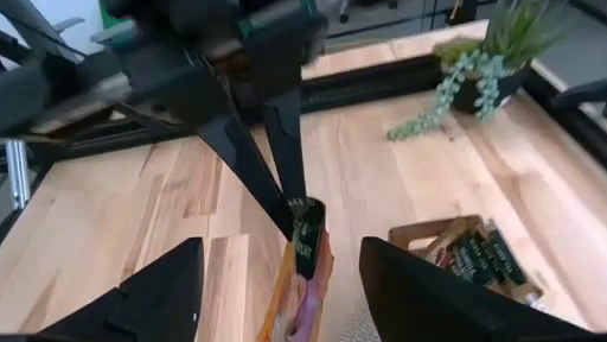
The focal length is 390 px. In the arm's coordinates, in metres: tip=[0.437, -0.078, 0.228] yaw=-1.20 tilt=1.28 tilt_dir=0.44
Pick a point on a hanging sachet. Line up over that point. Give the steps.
Hanging sachet: pixel (295, 310)
Spot straight below the gripper: (299, 288)
Error right in the image: about -0.003 m
Error up in the image: about -0.003 m
Image right, in the arm's axes = (cos(yaw), sin(yaw)) = (cos(-1.20), sin(-1.20)) = (0.362, -0.932)
Image up, in the arm's axes = (-sin(yaw), cos(yaw)) = (0.932, 0.362)
Move = error right * image right + error up * image up = -0.003 * (0.362, -0.932) + (-0.003) * (0.932, 0.362) = (-0.004, 0.002) m
New position = tip + move = (0.437, -0.078) + (-0.004, 0.002) = (0.433, -0.076) m
Distance to move = sqrt((-0.004)^2 + 0.002^2) = 0.004 m
Lined up before the move (within 0.02 m)? 0.004 < 0.02, so yes
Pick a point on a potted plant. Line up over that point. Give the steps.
Potted plant: pixel (483, 54)
Spot straight below the gripper: (299, 288)
Error right in the image: about 0.226 m
Error up in the image: about 0.355 m
Image right, in the arm's axes = (cos(yaw), sin(yaw)) = (cos(-1.20), sin(-1.20)) = (0.362, -0.932)
Image up, in the arm's axes = (-sin(yaw), cos(yaw)) = (0.932, 0.362)
Move = error right * image right + error up * image up = 0.226 * (0.362, -0.932) + 0.355 * (0.932, 0.362) = (0.413, -0.082) m
New position = tip + move = (0.437, -0.078) + (0.413, -0.082) = (0.850, -0.160) m
Distance to move = sqrt(0.413^2 + (-0.082)^2) = 0.421 m
Lined up before the move (within 0.02 m)? 0.421 >= 0.02, so no
